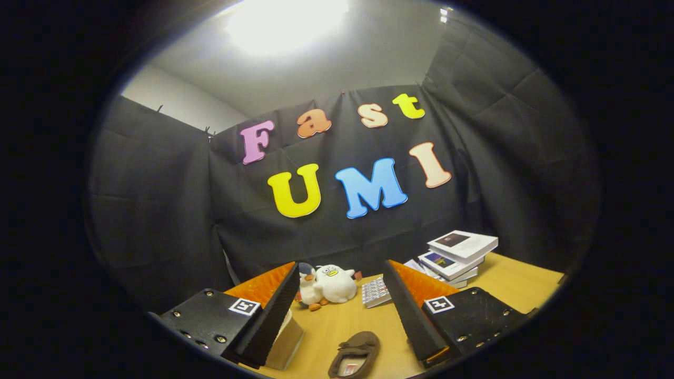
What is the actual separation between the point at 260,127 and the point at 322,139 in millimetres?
487

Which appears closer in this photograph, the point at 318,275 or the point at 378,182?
the point at 318,275

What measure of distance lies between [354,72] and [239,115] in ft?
5.999

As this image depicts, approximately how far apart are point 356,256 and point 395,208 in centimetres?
35.8

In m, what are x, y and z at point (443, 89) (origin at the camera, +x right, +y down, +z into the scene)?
(0.612, -0.742, 0.708)

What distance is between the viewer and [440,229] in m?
0.827

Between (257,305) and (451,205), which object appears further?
(451,205)

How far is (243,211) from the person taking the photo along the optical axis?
0.945 metres

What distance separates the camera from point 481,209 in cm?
73.8

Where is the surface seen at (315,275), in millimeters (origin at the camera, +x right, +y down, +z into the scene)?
(-101, 344, 591)

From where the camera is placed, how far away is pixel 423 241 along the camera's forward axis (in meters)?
0.836

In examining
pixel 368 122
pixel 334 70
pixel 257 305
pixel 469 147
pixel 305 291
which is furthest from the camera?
pixel 334 70

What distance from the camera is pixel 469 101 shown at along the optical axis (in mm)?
552

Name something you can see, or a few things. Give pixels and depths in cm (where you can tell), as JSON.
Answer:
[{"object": "wooden table", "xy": [516, 287]}, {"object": "small patterned booklet", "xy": [375, 292], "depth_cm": 50.2}, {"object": "brown slip-on shoe", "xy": [355, 355]}, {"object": "light-coloured box", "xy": [287, 339]}]

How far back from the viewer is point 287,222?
93.9 centimetres

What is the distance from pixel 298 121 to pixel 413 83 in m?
1.048

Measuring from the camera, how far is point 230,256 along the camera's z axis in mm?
907

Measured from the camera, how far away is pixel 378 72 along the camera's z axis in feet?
5.874
